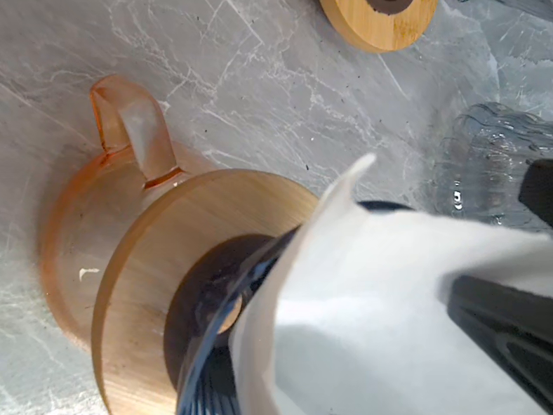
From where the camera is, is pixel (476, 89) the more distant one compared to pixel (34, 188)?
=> yes
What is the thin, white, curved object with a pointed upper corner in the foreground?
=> A paper coffee filter
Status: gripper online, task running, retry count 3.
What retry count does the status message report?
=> 3 retries
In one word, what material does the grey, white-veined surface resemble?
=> Marble
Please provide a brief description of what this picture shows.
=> A white paper filter is seen close to the camera beside black gripper fingers, above a dark dripper on a wooden disc and an amber-tinted glass vessel with a handle.
